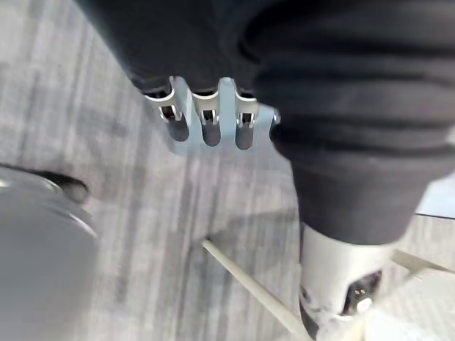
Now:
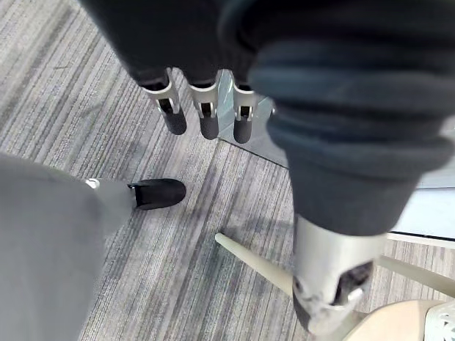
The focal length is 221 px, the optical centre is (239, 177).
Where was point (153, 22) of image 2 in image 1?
on the gripper
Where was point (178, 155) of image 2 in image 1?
[149, 183]
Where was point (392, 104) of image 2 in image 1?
on the gripper
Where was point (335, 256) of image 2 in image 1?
on the gripper
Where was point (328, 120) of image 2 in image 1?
on the gripper
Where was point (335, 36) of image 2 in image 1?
on the gripper
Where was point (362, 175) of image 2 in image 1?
on the gripper
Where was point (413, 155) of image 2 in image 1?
on the gripper
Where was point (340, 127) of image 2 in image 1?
on the gripper
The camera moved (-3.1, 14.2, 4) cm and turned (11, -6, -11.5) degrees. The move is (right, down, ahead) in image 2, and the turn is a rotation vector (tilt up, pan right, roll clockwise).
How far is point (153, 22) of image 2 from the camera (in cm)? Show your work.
Match in image 1: it moves with the camera, so can't triangulate
Depth by eye ≈ 5.6 cm
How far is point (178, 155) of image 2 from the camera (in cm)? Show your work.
Match in image 1: (149, 183)
Lens distortion: small
With the camera's turn undone = (149, 183) rotated by (-11, 6, 11.5) degrees = (170, 209)
Parallax in y = 209 − 155 = 54 px
Pixels from centre = 209 − 177 = 32 px
Depth = (focal length × move down − pixels from centre × move ahead) / parallax = (221 × 14.2 − 32 × 4) / 54 = (3138.2 − 128) / 54 = 3010.2 / 54 = 55.7 cm
